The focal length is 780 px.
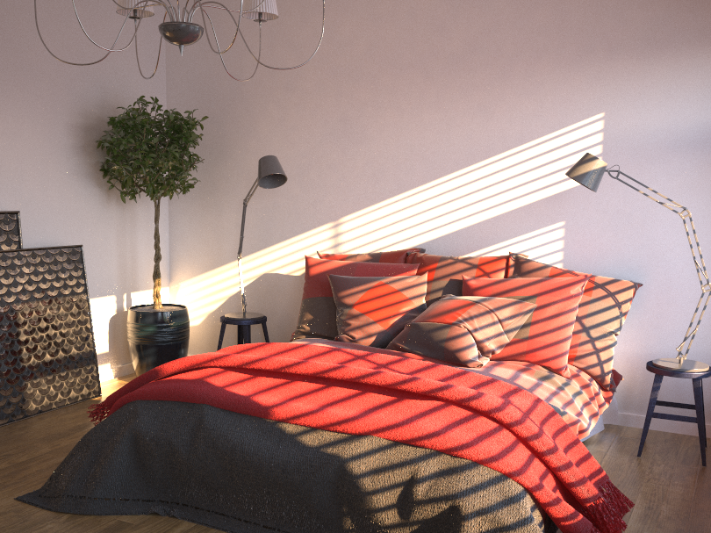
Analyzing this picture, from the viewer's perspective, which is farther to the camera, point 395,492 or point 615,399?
point 615,399

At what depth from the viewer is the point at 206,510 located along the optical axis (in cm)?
324

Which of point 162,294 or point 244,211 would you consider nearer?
point 244,211

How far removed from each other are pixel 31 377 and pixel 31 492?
4.50 ft

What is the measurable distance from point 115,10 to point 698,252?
418 cm

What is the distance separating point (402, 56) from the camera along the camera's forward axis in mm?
5175

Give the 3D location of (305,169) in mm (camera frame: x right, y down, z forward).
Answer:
(-360, -686, 5571)

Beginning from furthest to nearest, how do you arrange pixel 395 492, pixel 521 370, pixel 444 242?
pixel 444 242
pixel 521 370
pixel 395 492

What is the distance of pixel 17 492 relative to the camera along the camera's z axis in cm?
350

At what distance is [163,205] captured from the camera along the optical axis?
6.10 meters

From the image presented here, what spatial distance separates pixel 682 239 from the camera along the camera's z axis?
4.49m

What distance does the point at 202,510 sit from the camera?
10.6 feet

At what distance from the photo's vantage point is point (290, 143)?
5608mm

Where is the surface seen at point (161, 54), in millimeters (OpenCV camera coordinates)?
(-1485, -1612, 5999)

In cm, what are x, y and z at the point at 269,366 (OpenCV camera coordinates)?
(-38, 44, 342)

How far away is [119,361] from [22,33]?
2.34 meters

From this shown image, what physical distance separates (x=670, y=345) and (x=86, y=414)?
354cm

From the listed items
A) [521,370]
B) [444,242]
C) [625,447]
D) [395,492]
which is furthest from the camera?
[444,242]

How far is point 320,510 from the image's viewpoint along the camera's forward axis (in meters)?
2.96

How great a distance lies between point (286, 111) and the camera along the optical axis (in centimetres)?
560

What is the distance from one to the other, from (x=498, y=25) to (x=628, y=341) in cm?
208

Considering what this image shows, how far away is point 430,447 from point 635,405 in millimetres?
2295

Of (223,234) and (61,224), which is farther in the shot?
(223,234)
